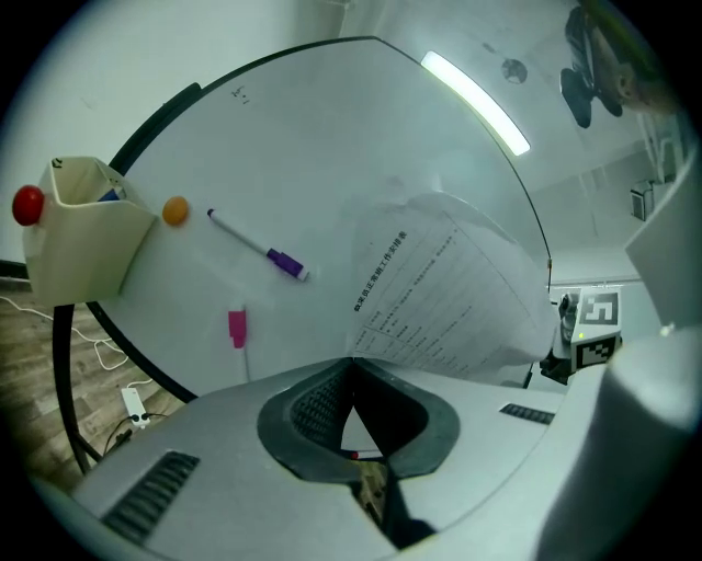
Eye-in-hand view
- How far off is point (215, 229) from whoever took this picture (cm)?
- 13.5 cm
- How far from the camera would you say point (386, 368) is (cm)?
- 9.0 cm
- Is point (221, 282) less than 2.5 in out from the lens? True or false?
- False
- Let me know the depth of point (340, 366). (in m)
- 0.094 m
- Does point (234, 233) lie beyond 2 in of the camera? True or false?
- True
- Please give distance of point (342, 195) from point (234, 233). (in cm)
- 12.2 cm
